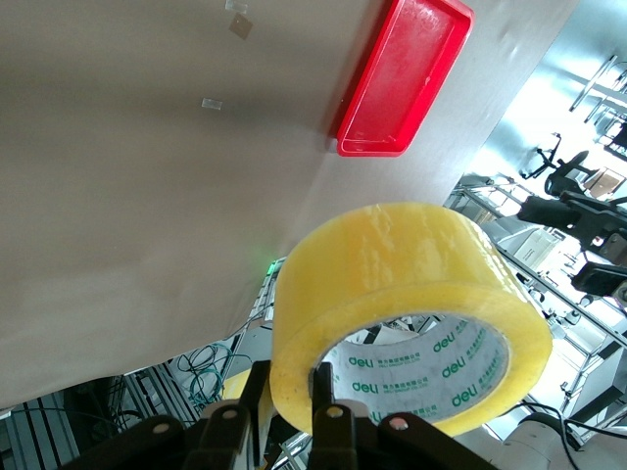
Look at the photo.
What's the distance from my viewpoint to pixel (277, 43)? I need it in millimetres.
567 mm
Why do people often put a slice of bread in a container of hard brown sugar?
The sugar takes up moisture from the bread and becomes soft again.
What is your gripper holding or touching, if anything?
It appears to be holding a roll of yellowish tape.
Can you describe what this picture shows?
A tilted wrist-camera view shows a large roll of yellowish tape at black gripper fingers, with a red tray on a pale brown surface and a cluttered room with metal frames and cables behind.
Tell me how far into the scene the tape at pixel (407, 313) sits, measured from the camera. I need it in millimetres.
122 mm
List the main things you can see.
Tape roll, red tray, pale brown surface, gripper fingers, cables, metal frames
